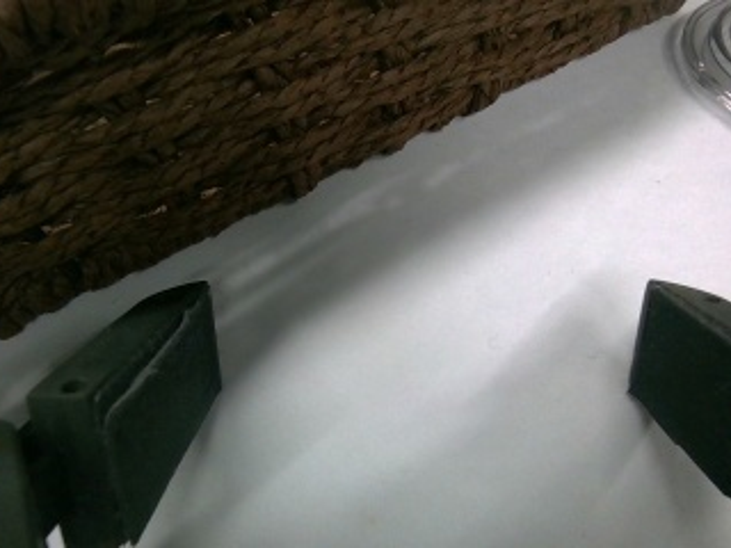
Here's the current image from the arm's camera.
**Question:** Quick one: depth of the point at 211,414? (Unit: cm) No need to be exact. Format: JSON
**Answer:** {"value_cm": 10}

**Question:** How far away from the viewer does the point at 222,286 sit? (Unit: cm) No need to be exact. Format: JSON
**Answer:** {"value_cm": 11}

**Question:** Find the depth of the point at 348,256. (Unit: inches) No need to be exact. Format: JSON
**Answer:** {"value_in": 4}

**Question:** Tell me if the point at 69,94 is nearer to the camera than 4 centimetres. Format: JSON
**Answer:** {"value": false}

